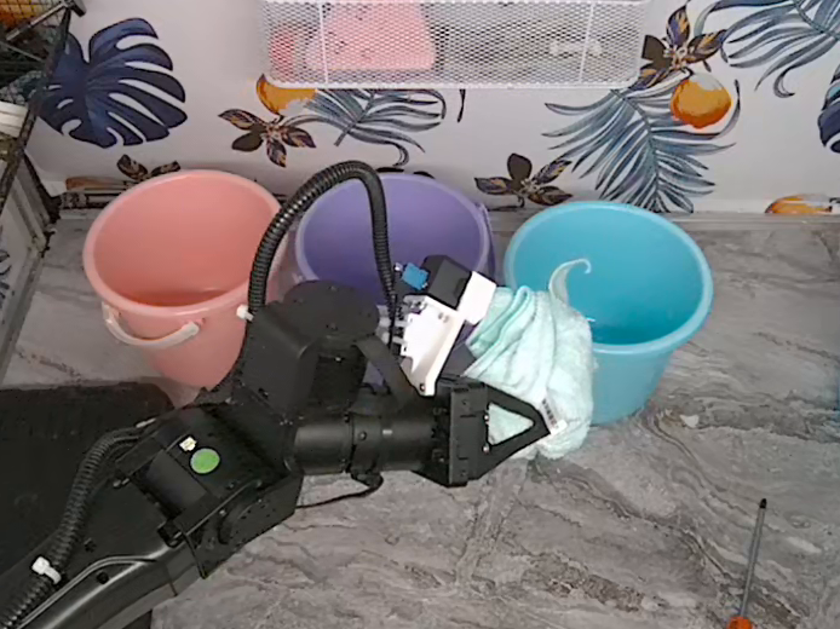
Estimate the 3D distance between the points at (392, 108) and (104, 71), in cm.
35.1
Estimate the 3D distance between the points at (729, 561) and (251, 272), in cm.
66.3
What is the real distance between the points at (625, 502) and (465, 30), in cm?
53.7
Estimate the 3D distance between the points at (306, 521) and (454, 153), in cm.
52.3
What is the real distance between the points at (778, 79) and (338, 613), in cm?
80.7
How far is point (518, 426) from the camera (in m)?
0.631
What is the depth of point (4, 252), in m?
1.207
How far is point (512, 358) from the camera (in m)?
0.620
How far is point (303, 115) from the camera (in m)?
1.143
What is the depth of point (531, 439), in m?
0.633
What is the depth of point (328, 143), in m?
1.191
